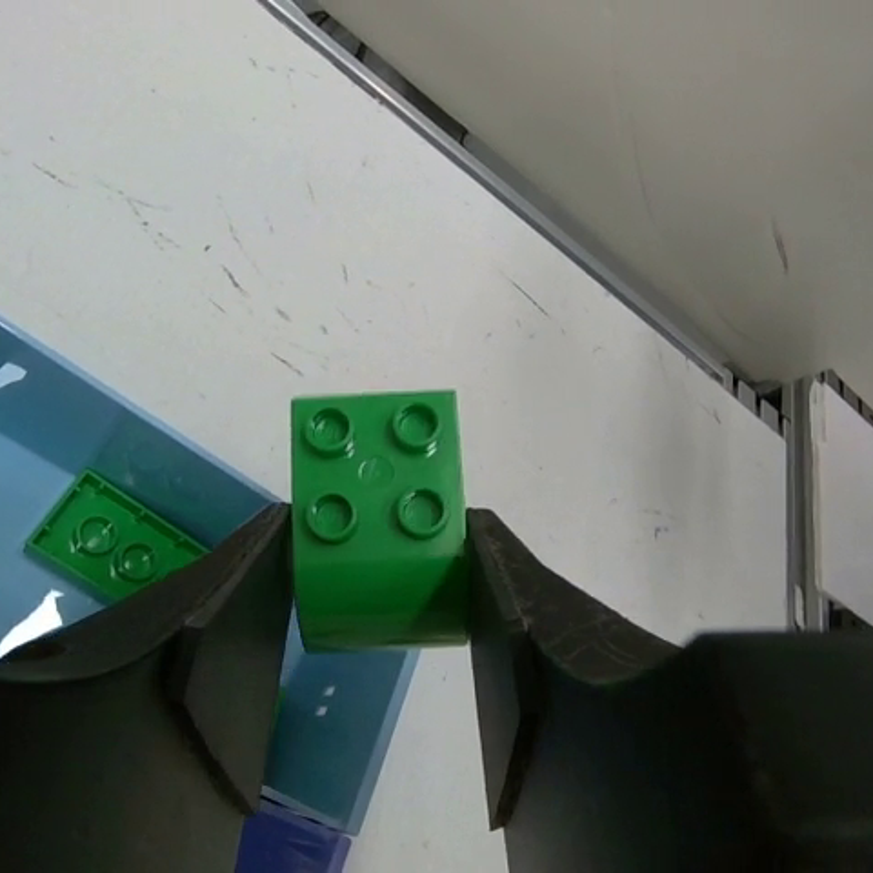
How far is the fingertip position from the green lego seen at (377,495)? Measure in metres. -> 0.021
